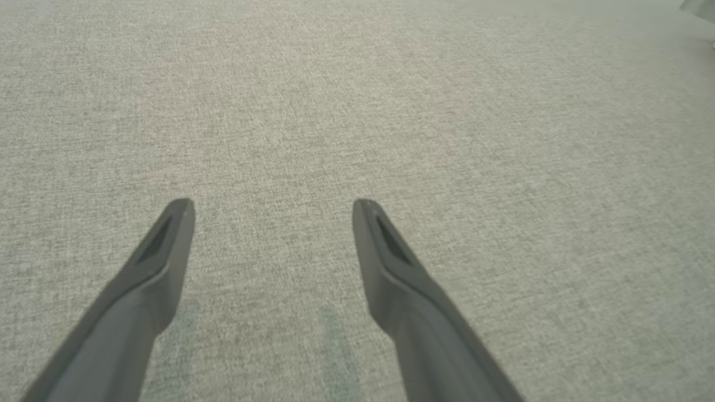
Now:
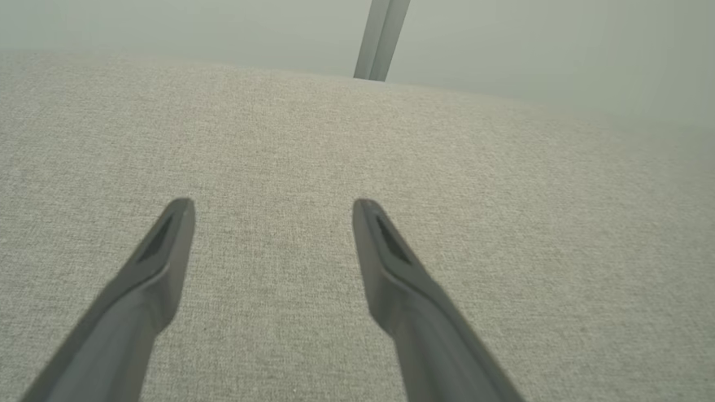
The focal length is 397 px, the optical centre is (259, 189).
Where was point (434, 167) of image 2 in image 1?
[352, 91]
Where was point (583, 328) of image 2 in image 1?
[582, 302]
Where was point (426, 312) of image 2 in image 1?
on the gripper
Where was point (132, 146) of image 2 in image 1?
out of view
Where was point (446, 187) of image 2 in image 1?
[370, 119]
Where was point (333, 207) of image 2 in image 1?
[210, 184]
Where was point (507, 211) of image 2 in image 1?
[455, 139]
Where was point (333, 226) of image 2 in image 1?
[210, 219]
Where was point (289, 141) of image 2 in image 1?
[140, 87]
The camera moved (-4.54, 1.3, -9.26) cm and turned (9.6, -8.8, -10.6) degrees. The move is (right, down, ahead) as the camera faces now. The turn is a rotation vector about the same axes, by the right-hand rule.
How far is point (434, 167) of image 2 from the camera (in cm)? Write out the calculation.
Same point in image 1: (352, 91)
Lens distortion: small
With the camera's turn undone = (352, 91) rotated by (-9.6, 8.8, 10.6) degrees = (427, 181)
Parallax in y = 181 − 167 = 14 px
Pixels from centre = 181 − 189 = -8 px
Depth = (focal length × move down − pixels from centre × move ahead) / parallax = (397 × 1.3 − (-8) × (-9.26)) / 14 = (516.1 − 74.08) / 14 = 442.02 / 14 = 31.6 cm
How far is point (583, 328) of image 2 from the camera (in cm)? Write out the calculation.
Same point in image 1: (582, 302)
Lens distortion: too large to triangulate
Estimated depth ≈ 20.7 cm
